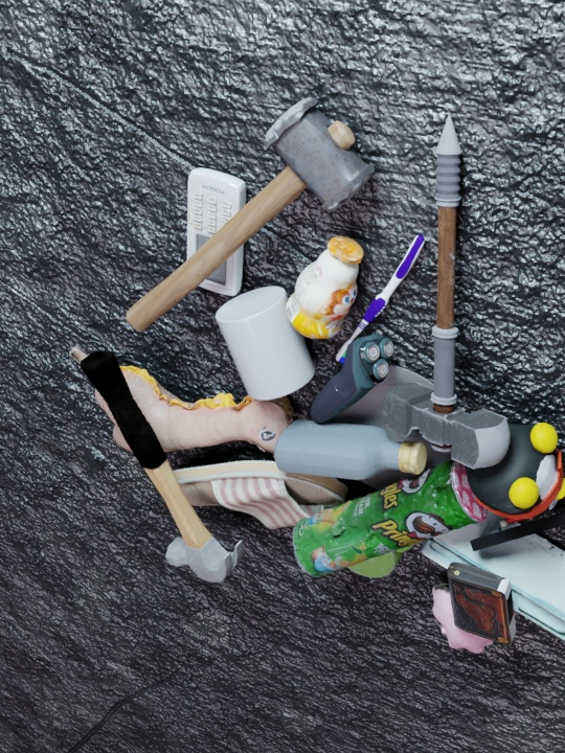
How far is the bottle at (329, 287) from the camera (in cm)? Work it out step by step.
Edges: (352, 239), (302, 335)
Actual size parallel to the image plane ≈ 10.9 cm
Apparent size = sqrt((352 - 302)^2 + (335 - 239)^2) = 108 px
Focal length ≈ 960 px
Distance from the camera = focal length * actual size / apparent size = 960 * 10.9 / 108 = 96.9 cm
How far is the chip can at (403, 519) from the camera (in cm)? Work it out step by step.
Edges: (295, 557), (471, 489)
Actual size parallel to the image plane ≈ 20.8 cm
Apparent size = sqrt((471 - 295)^2 + (557 - 489)^2) = 189 px
Distance from the camera = focal length * actual size / apparent size = 960 * 20.8 / 189 = 105.7 cm
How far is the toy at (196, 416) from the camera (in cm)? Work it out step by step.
Edges: (120, 373), (291, 410)
Actual size parallel to the image plane ≈ 20.8 cm
Apparent size = sqrt((291 - 120)^2 + (410 - 373)^2) = 175 px
Distance from the camera = focal length * actual size / apparent size = 960 * 20.8 / 175 = 114.1 cm
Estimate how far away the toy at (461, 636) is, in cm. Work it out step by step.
Edges: (432, 591), (484, 651)
Actual size parallel to the image plane ≈ 9.5 cm
Apparent size = sqrt((484 - 432)^2 + (651 - 591)^2) = 79 px
Distance from the camera = focal length * actual size / apparent size = 960 * 9.5 / 79 = 115.4 cm
